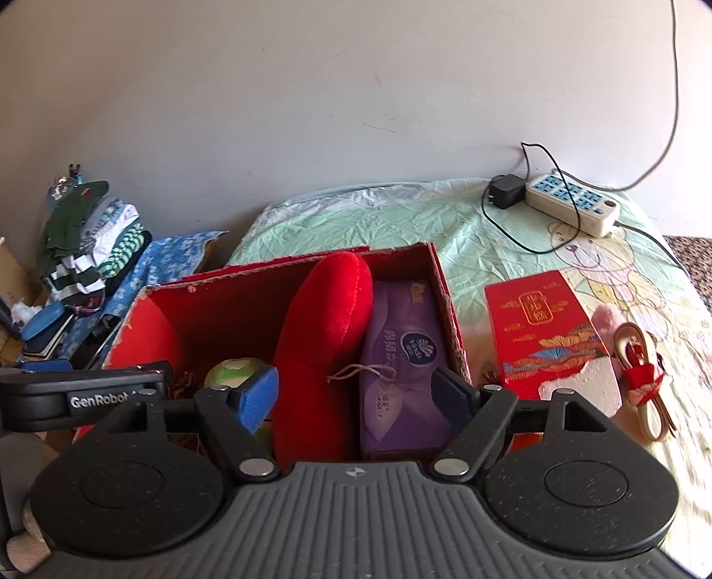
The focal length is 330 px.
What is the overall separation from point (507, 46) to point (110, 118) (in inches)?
31.85

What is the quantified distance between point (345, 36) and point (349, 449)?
1.789ft

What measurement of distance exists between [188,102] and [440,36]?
1.531 feet

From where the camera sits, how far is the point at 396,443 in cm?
16.6

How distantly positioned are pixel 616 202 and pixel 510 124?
223 millimetres

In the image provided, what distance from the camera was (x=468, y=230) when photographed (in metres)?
0.455

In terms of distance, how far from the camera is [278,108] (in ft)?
1.668

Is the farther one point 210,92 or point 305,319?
point 210,92

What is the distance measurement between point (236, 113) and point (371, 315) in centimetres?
50.1

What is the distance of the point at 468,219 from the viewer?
470 mm

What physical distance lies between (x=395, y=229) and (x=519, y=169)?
26.9cm

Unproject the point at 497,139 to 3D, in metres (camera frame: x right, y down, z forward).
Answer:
(0.240, -0.257, 0.494)

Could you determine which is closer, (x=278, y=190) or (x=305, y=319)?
(x=305, y=319)

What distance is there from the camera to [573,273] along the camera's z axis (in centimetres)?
35.7

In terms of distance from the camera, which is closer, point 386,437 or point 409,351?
point 386,437

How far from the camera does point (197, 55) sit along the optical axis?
0.438 m

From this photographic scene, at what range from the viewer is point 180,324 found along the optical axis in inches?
12.07

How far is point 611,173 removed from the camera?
477mm

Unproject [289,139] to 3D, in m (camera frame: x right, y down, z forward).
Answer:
(-0.122, -0.269, 0.546)

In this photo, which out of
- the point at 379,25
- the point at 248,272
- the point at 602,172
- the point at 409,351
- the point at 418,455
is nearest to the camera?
the point at 418,455

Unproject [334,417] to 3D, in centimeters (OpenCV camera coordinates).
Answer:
(-1.6, 8.6, 21.1)

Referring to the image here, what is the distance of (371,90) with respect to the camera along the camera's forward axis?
0.473 metres

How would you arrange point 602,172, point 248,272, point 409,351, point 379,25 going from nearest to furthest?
1. point 409,351
2. point 248,272
3. point 379,25
4. point 602,172
